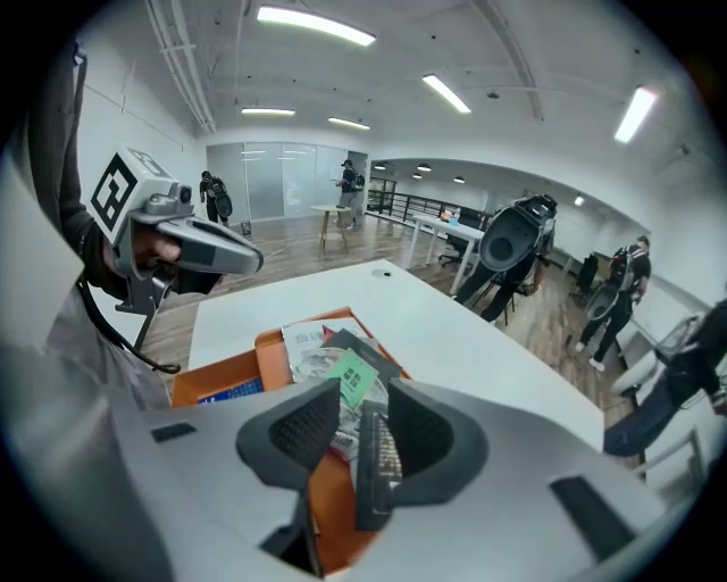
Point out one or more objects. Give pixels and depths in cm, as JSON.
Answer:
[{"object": "thin dark packet", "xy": [373, 454], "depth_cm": 9.0}]

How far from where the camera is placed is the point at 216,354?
9.12 inches

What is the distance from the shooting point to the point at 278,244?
278.2cm

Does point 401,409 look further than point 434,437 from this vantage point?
Yes

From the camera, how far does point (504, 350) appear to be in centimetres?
30.2

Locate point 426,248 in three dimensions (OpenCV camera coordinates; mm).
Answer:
(1263, -977, 3396)

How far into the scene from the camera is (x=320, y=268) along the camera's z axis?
7.215 ft

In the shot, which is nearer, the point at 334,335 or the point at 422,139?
the point at 334,335

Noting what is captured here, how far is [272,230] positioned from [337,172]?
118.27 inches

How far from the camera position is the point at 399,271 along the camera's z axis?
568mm

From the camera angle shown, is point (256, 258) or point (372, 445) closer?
point (372, 445)

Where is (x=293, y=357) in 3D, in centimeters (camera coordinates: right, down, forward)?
(-7.2, 6.2, 15.8)

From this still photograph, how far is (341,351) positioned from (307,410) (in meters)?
0.085

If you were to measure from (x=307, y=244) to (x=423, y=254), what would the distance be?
212.1 centimetres

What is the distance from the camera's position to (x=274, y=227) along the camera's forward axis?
368.2cm

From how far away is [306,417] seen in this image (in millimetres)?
73

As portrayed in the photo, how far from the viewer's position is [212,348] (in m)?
0.238

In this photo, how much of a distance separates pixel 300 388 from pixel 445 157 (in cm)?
518.9
